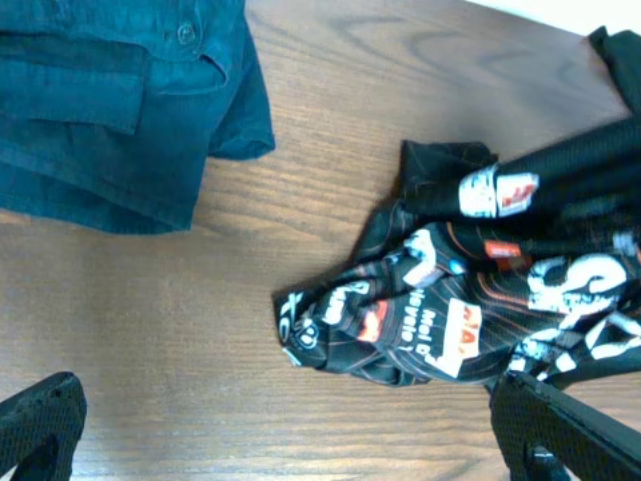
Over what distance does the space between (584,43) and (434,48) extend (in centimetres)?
28.9

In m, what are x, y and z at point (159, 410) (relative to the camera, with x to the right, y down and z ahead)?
(-0.108, 0.114, 0.281)

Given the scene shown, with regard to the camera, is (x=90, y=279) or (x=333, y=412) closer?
(x=90, y=279)

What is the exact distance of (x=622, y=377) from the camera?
45.6 cm

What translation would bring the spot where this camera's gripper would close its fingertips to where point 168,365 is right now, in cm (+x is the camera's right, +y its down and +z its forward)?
(-9.8, 5.2, 19.8)

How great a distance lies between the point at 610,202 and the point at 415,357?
6.54 inches

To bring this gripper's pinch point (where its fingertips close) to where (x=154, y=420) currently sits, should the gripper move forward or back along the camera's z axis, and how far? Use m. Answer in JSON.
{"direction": "forward", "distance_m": 0.184}

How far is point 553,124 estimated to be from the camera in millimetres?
558

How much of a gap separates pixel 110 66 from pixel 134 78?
1.9cm

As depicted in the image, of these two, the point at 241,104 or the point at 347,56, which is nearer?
the point at 241,104

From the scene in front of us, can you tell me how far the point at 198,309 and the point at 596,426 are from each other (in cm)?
27.6

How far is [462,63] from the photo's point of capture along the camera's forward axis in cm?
53.1

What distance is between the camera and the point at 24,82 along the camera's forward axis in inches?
10.38

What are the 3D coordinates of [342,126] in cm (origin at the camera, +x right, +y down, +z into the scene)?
(2.0, -11.1, 42.6)

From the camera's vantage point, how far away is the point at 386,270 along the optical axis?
0.344m

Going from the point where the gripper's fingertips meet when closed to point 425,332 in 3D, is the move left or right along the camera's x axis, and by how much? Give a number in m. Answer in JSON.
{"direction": "right", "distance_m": 0.083}

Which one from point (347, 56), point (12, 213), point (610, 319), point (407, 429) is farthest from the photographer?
point (347, 56)

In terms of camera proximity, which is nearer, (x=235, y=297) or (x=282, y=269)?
(x=235, y=297)

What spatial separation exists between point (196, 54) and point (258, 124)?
0.229 feet

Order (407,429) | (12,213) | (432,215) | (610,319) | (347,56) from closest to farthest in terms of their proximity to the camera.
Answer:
(12,213), (610,319), (407,429), (432,215), (347,56)

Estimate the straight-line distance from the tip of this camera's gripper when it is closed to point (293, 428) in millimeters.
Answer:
240

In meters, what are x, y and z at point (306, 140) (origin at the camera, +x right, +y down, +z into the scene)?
(-0.014, -0.092, 0.403)

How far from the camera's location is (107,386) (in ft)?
0.897

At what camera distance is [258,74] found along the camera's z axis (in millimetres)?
378

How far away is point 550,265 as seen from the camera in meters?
0.312

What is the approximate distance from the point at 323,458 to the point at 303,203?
202 millimetres

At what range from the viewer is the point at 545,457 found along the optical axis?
0.081 metres
